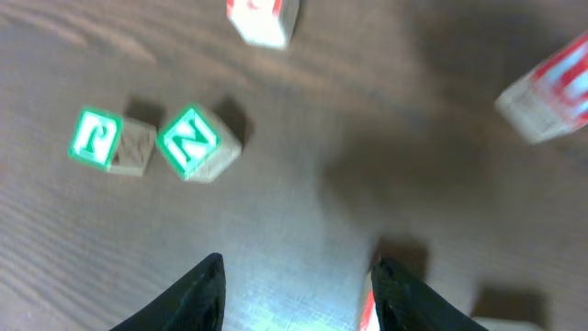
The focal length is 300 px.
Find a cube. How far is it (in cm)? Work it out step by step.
Position in the image: (113, 142)
Edge pixels: (103, 170), (121, 117)
Apparent size = sqrt((121 - 103)^2 + (170 - 117)^2) = 56 px
Physical size: about 3.1 cm
Depth = focal length * physical size / apparent size = 300 * 3.1 / 56 = 16.6 cm
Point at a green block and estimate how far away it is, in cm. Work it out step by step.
Position in the image: (188, 139)
Edge pixels: (168, 160), (209, 122)
Apparent size = sqrt((209 - 168)^2 + (160 - 122)^2) = 56 px
Physical size: about 3.0 cm
Depth = focal length * physical size / apparent size = 300 * 3.0 / 56 = 16.1 cm
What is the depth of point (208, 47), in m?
0.194
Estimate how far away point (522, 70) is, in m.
0.157
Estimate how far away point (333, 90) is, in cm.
17.5
